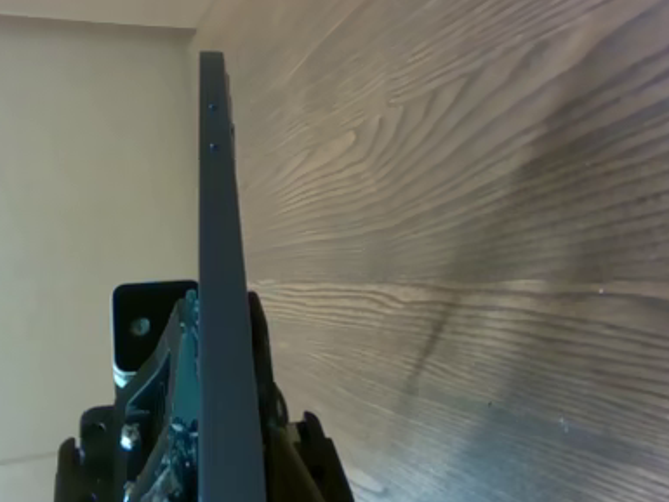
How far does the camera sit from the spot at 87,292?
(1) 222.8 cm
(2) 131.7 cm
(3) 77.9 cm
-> 3
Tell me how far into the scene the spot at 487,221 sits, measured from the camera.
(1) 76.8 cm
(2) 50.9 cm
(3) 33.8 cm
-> 3
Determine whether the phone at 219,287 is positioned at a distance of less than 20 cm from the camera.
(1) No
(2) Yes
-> 2
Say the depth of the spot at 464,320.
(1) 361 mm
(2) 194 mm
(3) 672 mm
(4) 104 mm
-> 1
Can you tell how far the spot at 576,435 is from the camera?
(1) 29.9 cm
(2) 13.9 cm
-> 1
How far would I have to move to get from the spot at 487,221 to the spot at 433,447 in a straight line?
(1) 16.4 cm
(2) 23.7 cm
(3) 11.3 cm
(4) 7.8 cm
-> 1
